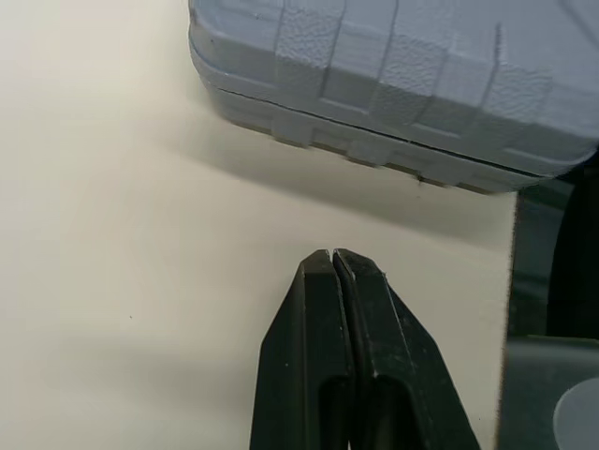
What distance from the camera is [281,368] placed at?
6.0 cm

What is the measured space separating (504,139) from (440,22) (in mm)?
31

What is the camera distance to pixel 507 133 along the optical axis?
0.087m

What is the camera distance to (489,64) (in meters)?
0.080

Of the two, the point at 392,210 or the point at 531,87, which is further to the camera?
the point at 392,210

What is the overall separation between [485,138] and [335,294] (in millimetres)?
56

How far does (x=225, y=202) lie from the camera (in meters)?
0.114

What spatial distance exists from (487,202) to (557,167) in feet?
0.100

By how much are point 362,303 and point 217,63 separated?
0.213 feet

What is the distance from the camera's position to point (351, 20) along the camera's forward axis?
3.11 inches

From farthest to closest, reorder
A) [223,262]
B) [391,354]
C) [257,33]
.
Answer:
[223,262] > [257,33] > [391,354]

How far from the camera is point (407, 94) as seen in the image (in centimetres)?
8.3

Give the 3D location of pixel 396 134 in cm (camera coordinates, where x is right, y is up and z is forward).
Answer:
(2.5, 2.4, 9.7)

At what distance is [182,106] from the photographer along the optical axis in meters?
0.117

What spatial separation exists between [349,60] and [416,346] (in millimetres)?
61

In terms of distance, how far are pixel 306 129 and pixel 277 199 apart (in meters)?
0.023

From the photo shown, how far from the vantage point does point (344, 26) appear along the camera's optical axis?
7.9cm

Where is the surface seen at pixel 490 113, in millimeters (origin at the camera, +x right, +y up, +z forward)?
(43, 25, 83)

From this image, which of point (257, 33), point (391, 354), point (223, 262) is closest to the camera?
point (391, 354)

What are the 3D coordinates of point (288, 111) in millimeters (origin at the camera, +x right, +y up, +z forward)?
(-4, 30, 98)

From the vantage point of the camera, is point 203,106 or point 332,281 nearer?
point 332,281

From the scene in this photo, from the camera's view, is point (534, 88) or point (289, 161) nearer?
point (534, 88)

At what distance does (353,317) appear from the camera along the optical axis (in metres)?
0.066
